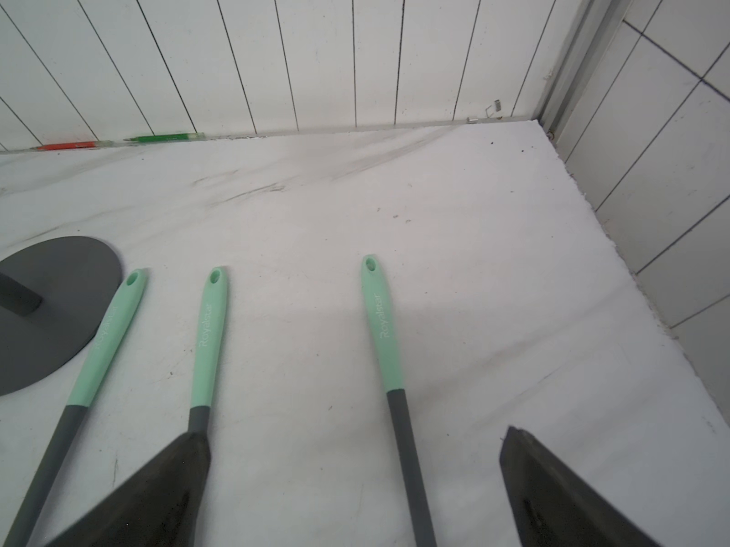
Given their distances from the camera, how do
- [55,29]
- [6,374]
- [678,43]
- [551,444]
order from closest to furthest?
[551,444] < [6,374] < [678,43] < [55,29]

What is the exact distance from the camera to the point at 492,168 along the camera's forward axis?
33.4 centimetres

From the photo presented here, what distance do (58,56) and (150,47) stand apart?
0.10 m

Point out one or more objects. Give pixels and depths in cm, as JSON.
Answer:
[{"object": "mint handle", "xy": [382, 326], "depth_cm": 22.8}]

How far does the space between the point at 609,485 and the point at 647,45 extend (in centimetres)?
32.0

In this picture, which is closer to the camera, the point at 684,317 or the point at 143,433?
the point at 143,433

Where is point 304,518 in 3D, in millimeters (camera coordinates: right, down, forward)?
(-34, 127, 170)

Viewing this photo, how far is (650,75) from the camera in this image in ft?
0.87

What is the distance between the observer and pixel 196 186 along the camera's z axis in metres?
0.32

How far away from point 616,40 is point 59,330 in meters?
0.54

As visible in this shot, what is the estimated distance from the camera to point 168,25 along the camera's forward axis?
1.029 feet

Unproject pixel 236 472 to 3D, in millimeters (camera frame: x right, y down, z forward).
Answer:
(-78, 112, 181)

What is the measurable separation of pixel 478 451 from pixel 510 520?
0.107 feet

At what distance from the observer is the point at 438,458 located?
0.607ft

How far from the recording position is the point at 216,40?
327mm

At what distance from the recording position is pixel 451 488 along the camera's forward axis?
177mm

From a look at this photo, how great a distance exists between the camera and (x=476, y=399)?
0.20m

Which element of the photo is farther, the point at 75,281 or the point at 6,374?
the point at 75,281
